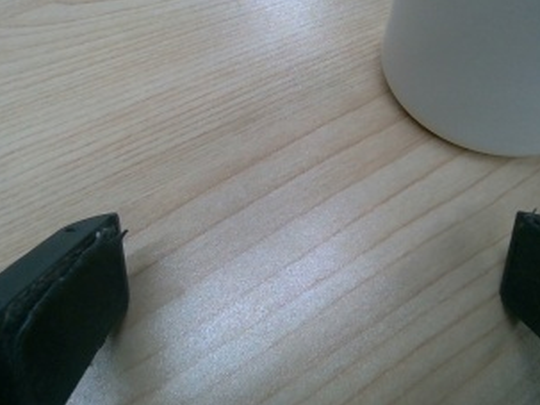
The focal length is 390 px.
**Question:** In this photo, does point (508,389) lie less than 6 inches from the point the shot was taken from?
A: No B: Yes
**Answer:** B

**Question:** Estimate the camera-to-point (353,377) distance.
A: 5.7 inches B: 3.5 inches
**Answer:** B

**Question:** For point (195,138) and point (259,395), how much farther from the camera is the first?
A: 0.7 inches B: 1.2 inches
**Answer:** B

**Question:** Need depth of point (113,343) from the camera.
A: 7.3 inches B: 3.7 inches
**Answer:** B

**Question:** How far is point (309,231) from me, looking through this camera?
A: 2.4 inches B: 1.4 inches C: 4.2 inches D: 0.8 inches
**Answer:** C

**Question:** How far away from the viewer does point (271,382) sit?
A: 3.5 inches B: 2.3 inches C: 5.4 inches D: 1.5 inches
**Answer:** A

